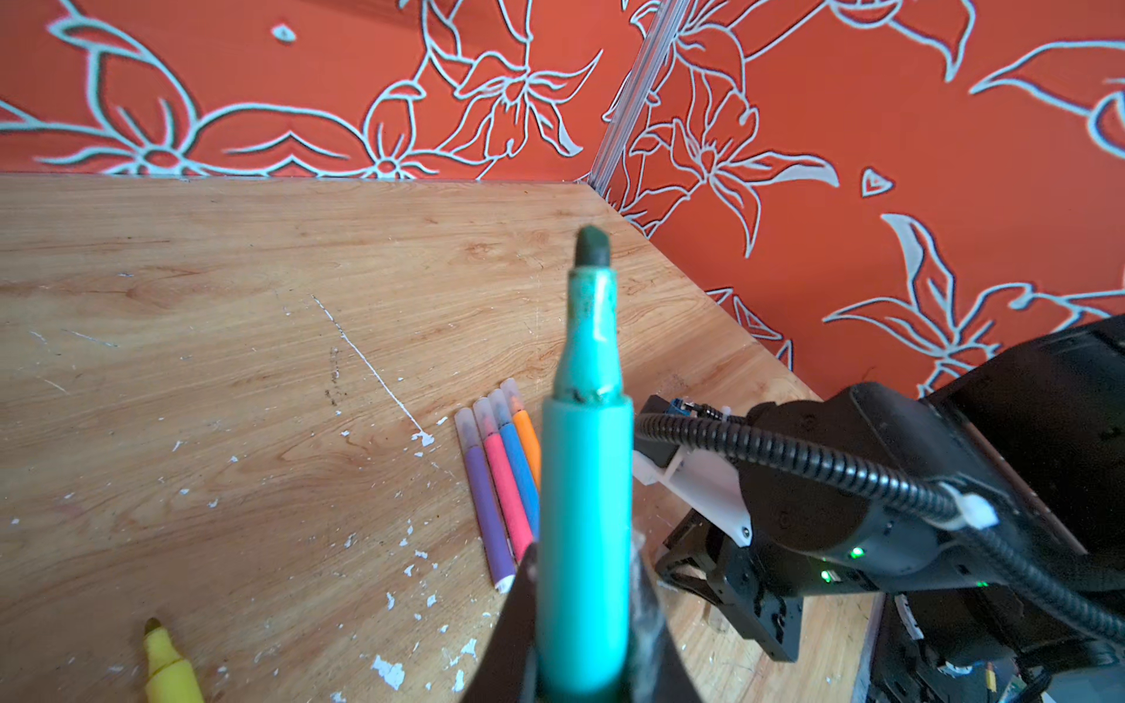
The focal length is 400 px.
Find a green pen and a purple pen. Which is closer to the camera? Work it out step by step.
Green pen: at (587, 408), depth ≈ 5.7 cm
Purple pen: at (498, 555), depth ≈ 27.1 cm
Compare the depths: 5.7 < 27.1
Closer: green pen
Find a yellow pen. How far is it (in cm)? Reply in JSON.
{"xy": [177, 679], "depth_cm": 18.2}
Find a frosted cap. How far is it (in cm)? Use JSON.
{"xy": [510, 386], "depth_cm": 37.4}
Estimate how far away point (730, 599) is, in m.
0.220
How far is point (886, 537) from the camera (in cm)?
13.6
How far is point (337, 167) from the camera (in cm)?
52.4
